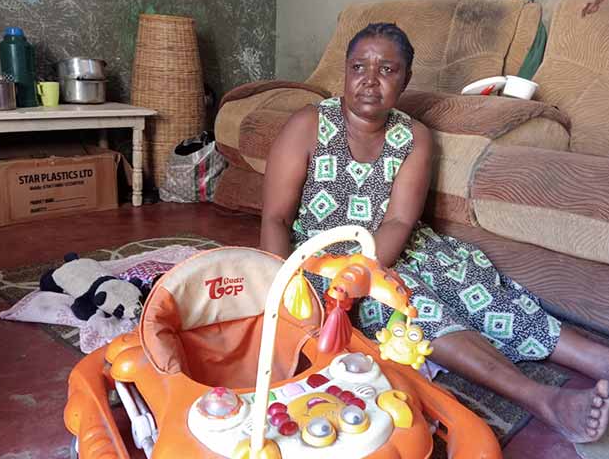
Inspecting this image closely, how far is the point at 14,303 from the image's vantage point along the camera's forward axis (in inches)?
58.3

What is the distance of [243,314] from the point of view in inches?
39.4

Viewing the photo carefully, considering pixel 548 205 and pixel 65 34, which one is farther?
pixel 65 34

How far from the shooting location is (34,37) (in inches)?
98.8

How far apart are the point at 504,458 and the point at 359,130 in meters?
0.73

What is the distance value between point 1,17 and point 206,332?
2088 millimetres

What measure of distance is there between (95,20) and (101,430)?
2.38 meters

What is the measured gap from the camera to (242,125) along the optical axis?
216 centimetres

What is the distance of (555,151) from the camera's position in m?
1.48

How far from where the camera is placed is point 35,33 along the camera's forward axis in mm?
2508

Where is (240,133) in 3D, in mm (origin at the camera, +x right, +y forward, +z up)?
(-244, 2168, 365)

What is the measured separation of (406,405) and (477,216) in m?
0.87

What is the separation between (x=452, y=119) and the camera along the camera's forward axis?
5.20 ft

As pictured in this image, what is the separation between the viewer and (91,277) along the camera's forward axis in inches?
58.9

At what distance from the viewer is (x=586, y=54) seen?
188 cm

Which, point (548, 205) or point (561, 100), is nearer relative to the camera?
point (548, 205)

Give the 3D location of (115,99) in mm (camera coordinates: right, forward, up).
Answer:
(-942, 2836, 647)

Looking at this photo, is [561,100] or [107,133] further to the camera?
[107,133]

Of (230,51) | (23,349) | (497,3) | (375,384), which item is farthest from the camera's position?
(230,51)

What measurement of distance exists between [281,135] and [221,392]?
74 cm

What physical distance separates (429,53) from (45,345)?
1.77 metres

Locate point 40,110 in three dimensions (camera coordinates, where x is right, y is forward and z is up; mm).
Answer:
(-1013, 2183, 456)

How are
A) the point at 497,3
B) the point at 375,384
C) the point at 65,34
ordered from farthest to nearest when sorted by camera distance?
the point at 65,34
the point at 497,3
the point at 375,384
